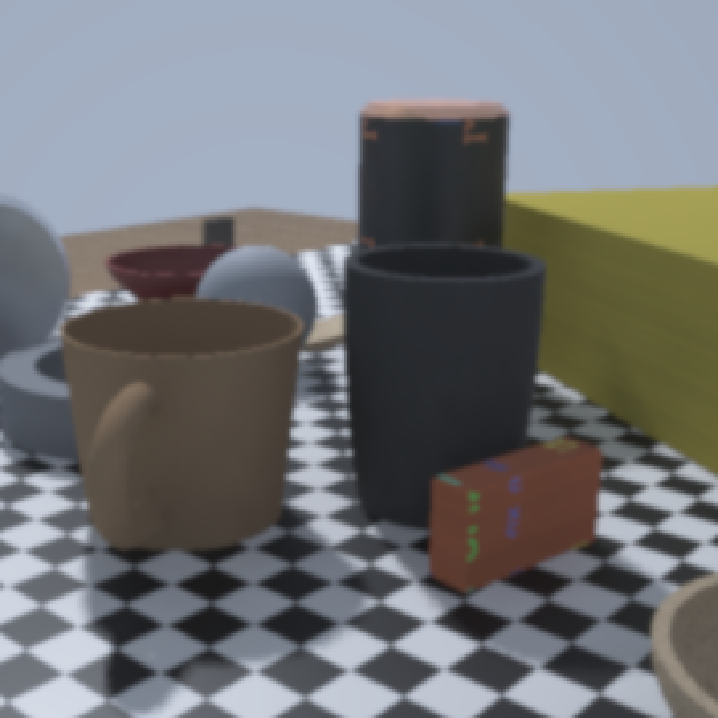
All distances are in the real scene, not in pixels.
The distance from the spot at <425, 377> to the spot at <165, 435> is 0.078 m.
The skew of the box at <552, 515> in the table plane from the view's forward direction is 48 deg.
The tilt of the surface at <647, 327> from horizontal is 90 deg.
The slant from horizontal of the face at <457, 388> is 87 deg.
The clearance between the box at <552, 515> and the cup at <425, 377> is 0.010 m.
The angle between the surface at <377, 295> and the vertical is 0 deg.
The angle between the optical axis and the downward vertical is 74 deg.
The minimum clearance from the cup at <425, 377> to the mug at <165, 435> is 0.014 m.
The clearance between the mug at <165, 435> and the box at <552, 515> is 0.052 m.
